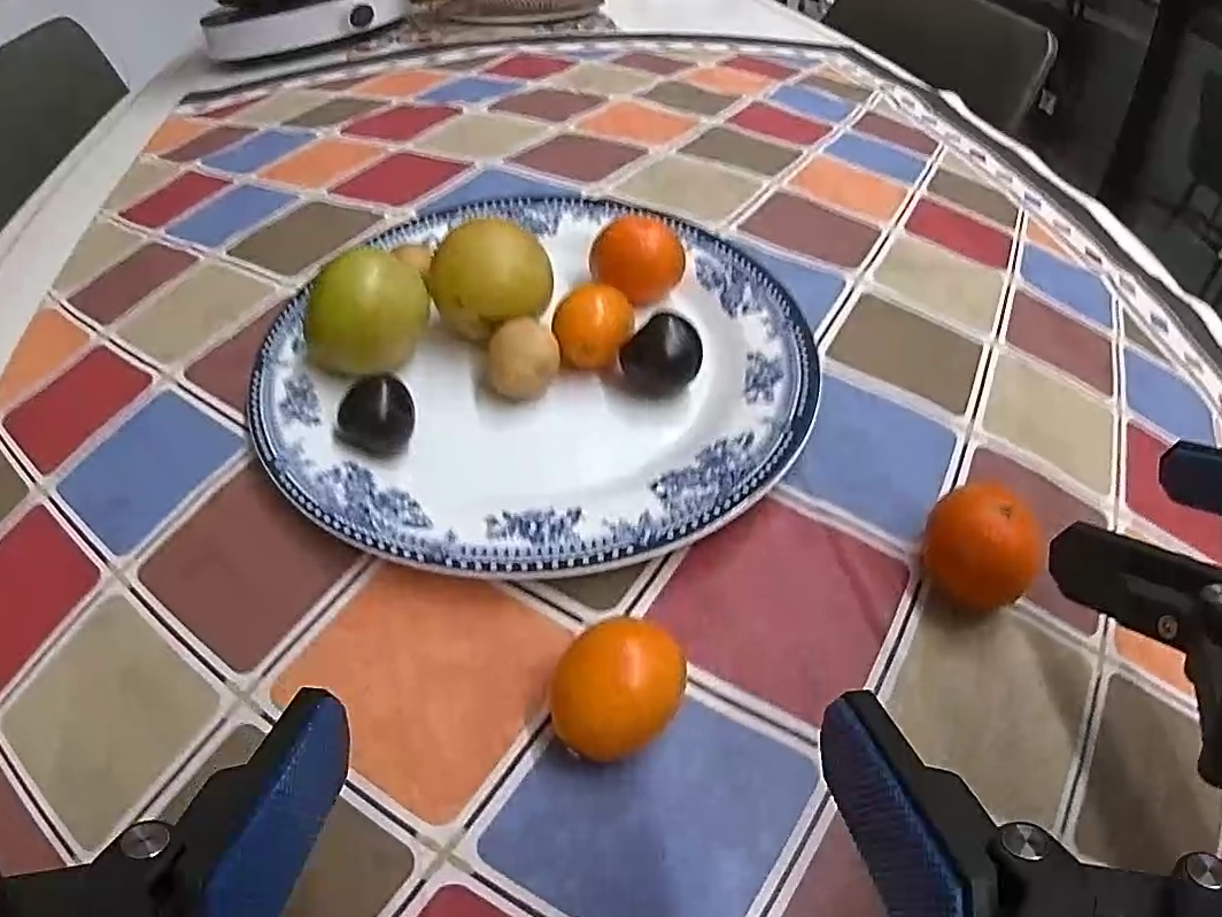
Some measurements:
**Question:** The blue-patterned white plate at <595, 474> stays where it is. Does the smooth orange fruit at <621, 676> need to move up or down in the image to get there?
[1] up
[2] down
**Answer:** 1

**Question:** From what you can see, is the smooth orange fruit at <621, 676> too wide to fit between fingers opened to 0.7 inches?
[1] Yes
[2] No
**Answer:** 1

